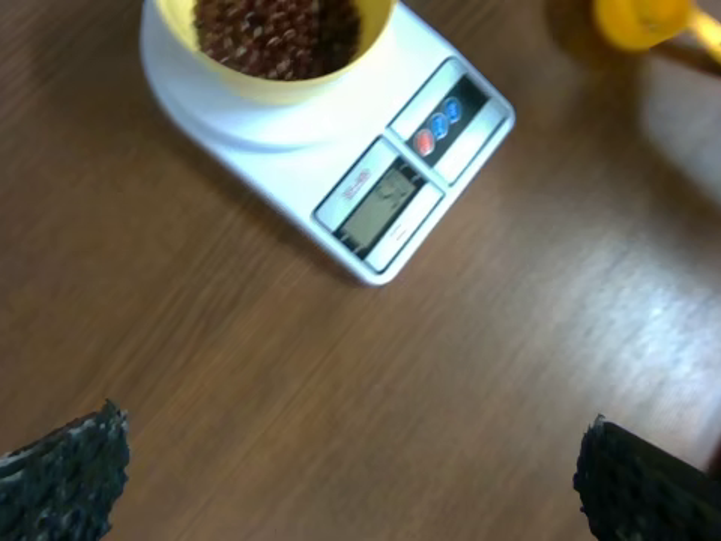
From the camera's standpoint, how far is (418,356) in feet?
1.004

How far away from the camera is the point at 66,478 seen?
7.6 centimetres

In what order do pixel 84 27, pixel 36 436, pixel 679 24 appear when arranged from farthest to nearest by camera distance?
pixel 679 24 → pixel 84 27 → pixel 36 436

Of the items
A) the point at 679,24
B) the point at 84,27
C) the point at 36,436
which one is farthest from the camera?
the point at 679,24

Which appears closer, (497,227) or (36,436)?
(36,436)

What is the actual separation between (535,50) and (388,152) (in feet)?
0.488

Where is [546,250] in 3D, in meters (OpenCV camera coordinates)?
(0.126, -0.014, 0.330)

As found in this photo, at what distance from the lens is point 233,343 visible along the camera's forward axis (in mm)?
290

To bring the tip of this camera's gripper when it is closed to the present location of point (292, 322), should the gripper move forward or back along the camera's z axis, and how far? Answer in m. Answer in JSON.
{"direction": "forward", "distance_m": 0.202}

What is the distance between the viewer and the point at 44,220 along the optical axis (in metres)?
0.283

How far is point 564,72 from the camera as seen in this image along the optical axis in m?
0.351

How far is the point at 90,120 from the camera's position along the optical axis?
0.969 feet

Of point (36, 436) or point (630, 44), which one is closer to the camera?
point (36, 436)

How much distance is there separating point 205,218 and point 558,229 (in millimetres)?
233

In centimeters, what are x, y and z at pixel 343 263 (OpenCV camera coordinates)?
(-1.0, -0.4, 29.1)

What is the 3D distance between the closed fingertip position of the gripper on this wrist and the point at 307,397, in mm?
204

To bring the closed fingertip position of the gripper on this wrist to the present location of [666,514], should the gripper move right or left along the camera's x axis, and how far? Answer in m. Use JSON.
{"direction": "right", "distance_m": 0.047}

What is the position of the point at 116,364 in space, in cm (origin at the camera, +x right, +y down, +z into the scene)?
(-14.0, 5.4, 27.9)

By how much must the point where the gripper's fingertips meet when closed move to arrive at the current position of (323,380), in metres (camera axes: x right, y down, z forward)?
(-0.021, 0.033, 0.200)

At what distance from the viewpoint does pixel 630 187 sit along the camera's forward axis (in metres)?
0.347

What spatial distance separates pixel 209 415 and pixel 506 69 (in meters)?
0.303

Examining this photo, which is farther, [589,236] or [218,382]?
[589,236]

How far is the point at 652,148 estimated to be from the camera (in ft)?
1.163

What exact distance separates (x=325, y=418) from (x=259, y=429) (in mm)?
39

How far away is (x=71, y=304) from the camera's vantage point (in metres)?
0.279

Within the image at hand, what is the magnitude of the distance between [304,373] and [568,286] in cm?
18.5

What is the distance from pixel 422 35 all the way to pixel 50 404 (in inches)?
12.34
